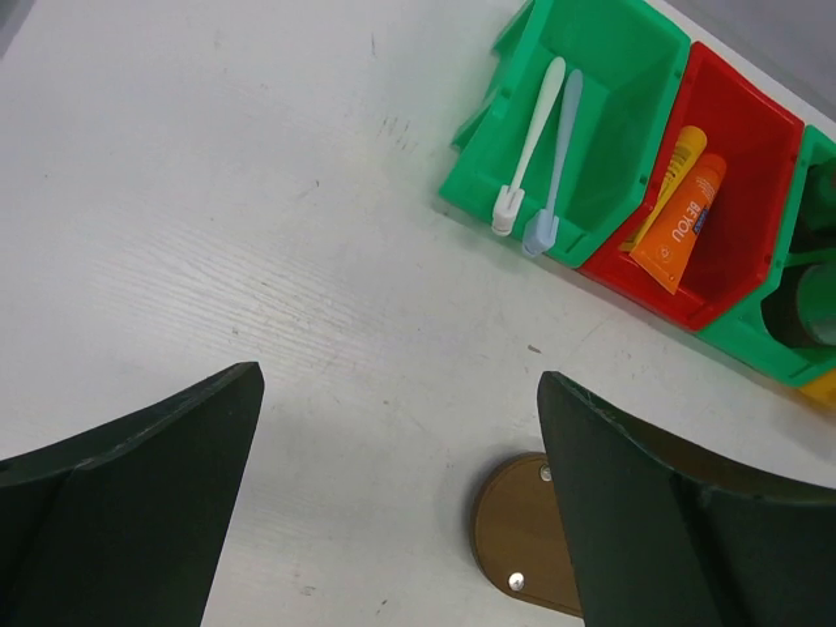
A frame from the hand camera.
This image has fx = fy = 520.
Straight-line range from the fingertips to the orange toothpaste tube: thirty-four centimetres.
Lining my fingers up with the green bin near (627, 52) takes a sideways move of sixteen centimetres right.
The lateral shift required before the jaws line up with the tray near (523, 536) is eight centimetres right.
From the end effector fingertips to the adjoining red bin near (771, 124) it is forty-two centimetres.
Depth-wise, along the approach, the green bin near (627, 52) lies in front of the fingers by thirty-two centimetres.
